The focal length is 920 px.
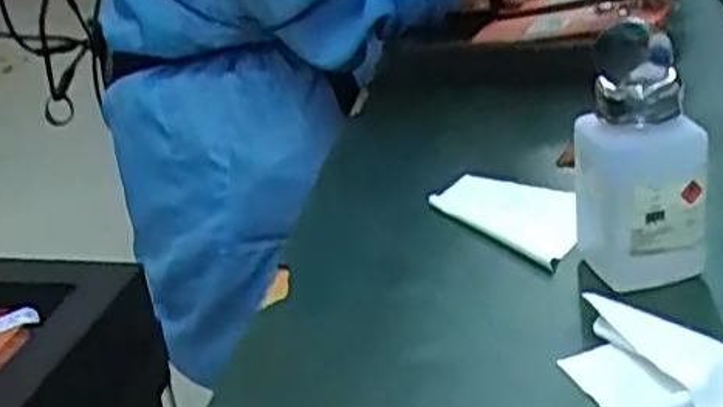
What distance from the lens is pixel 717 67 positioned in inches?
31.01

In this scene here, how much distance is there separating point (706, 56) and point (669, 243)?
43.5 centimetres

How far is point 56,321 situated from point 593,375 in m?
0.224

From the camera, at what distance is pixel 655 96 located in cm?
42.4

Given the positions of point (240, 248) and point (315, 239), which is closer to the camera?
point (315, 239)

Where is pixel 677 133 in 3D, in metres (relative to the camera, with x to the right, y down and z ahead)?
(0.147, -0.033, 0.426)

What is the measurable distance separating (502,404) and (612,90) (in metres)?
0.154

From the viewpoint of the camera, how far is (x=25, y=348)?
0.343 meters

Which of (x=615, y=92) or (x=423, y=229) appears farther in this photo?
(x=423, y=229)

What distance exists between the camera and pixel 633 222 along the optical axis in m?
0.431

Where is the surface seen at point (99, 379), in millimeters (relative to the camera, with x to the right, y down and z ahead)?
(-94, 64, 335)

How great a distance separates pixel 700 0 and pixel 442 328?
1.960ft

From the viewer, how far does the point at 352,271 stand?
47.7cm

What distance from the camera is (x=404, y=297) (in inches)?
18.75

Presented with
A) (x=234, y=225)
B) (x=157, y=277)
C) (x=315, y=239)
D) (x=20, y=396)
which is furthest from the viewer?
(x=157, y=277)

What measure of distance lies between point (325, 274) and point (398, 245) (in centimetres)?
5.4

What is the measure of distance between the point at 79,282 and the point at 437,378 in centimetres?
16.2

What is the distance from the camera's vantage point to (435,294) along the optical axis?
48.8 centimetres

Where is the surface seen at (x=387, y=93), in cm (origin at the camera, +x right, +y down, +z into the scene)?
(2.3, -9.8, 81.9)

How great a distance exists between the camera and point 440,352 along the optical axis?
17.21 inches

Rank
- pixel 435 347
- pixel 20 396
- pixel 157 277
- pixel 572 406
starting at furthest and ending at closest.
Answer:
1. pixel 157 277
2. pixel 435 347
3. pixel 572 406
4. pixel 20 396

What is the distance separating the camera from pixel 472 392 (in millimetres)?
416

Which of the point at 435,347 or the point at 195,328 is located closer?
the point at 435,347
